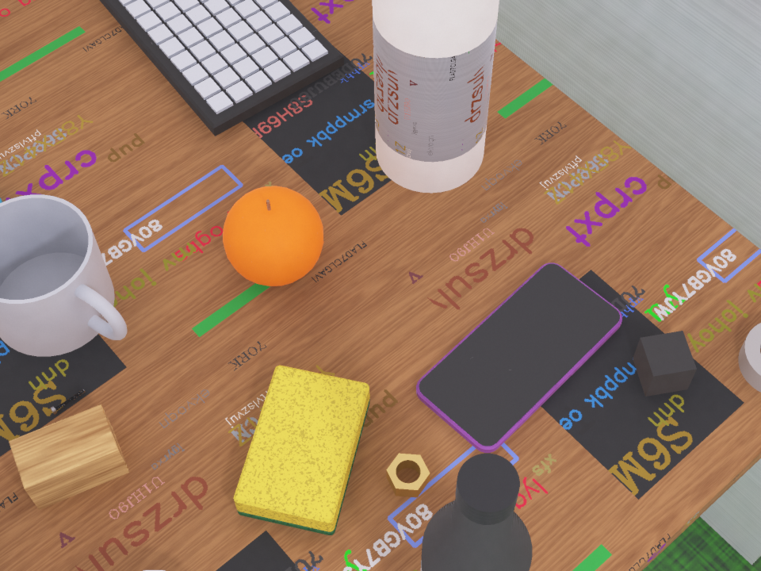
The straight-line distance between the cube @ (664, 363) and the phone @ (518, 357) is 102 millimeters.
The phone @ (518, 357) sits 850 millimeters from the camera.
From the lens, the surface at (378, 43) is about 831 millimeters away.
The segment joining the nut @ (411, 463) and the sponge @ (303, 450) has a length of 75 millimeters.
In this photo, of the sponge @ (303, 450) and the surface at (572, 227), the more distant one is the surface at (572, 227).
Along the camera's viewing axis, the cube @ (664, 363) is 820 millimeters out.
